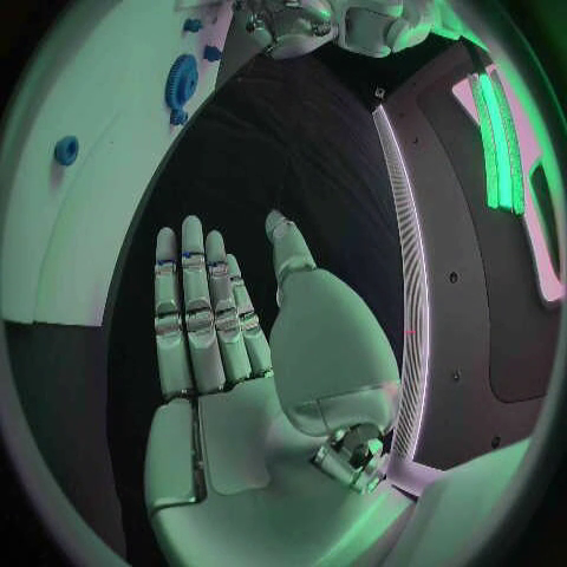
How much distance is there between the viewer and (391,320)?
3.159 feet

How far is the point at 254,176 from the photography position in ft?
2.040

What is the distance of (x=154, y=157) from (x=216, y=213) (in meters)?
0.386

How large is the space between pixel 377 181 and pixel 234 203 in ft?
4.422

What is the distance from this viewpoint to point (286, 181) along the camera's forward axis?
0.709m

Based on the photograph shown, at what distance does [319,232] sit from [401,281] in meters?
0.894

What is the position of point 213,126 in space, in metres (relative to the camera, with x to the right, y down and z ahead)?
(-0.301, -0.567, 0.539)

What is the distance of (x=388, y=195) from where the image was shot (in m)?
1.244

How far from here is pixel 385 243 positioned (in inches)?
41.37

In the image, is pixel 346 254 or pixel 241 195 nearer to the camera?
pixel 241 195

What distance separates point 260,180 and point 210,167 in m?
0.217

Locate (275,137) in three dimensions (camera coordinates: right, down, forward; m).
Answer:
(-0.024, -0.638, 0.719)

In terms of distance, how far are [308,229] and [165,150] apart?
2.118 feet

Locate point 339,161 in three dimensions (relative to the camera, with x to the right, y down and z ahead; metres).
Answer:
(0.425, -0.705, 0.954)

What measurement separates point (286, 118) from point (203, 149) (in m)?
0.598

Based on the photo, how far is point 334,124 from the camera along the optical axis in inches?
41.38

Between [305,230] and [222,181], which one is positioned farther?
[305,230]

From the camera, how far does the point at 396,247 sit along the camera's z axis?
3.725ft

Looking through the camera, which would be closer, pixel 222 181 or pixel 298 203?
pixel 222 181

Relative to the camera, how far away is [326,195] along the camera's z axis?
0.827m

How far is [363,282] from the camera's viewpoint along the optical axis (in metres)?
0.869
